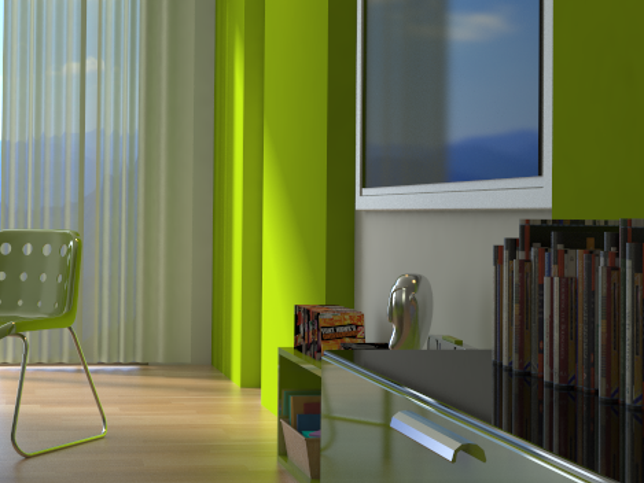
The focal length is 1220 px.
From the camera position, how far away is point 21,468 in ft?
12.6

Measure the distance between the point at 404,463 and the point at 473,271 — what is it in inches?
58.8

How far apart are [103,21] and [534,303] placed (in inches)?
192

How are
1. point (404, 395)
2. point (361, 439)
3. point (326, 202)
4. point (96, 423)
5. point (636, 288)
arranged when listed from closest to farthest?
point (636, 288) < point (404, 395) < point (361, 439) < point (326, 202) < point (96, 423)

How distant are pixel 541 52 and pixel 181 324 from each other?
4.06 metres

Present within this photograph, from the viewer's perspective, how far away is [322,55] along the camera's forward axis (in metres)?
4.29

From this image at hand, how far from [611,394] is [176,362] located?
5.11m

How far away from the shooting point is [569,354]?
70.3 inches

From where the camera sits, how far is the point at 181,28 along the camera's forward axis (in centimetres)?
645

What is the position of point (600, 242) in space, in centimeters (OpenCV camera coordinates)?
(42, 0, 190)

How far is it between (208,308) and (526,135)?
13.3 feet

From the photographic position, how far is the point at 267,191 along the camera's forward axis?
5213 mm

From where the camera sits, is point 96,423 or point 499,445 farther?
point 96,423

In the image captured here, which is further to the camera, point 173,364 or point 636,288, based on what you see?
point 173,364

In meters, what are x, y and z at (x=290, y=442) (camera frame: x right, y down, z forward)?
(-0.10, 0.65, 3.97)

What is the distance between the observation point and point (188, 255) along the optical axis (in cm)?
646

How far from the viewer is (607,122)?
226 cm

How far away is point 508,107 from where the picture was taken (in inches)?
113

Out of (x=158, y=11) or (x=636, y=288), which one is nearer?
(x=636, y=288)

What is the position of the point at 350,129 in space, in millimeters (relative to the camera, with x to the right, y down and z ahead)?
(98, -388, 4239)

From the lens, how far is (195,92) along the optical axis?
6.61 meters

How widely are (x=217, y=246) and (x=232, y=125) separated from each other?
2.45 ft

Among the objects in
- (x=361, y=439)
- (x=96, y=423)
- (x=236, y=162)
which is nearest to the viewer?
(x=361, y=439)
